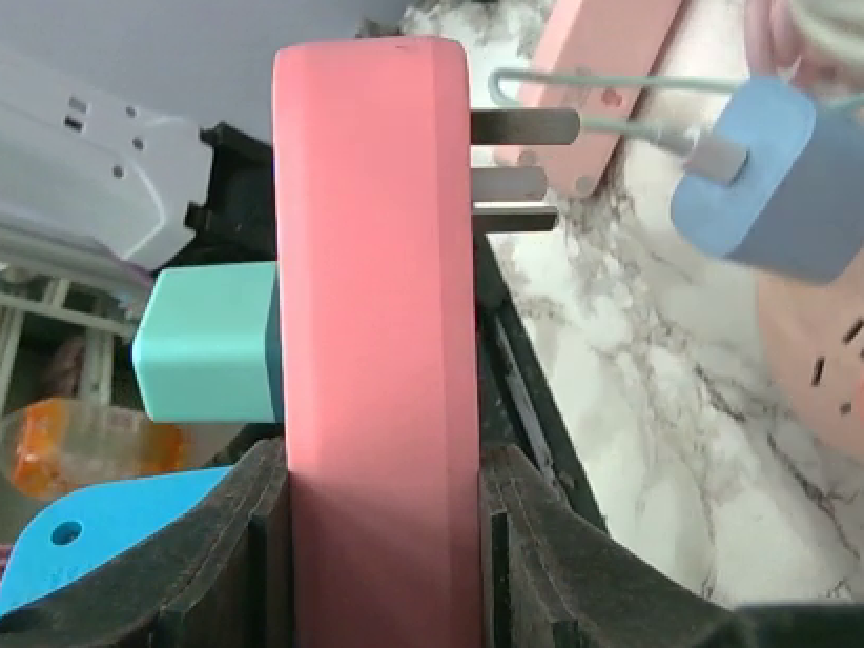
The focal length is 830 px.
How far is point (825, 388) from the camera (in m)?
0.218
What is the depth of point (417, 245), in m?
0.125
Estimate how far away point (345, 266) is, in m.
0.125
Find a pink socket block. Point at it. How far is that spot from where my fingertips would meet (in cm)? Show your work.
Where the fingertips would meet: at (394, 458), depth ~ 14.9 cm
Pink socket block: at (375, 264), depth ~ 12.5 cm
Forward = object depth - fingertip depth = 12.5 - 14.9 = -2.4 cm
Right of the fingertips ~ -0.2 cm
Down from the fingertips ~ -3.3 cm
Straight-line distance = sqrt(forward**2 + right**2 + down**2) = sqrt((-2.4)**2 + (-0.2)**2 + (-3.3)**2) = 4.1 cm
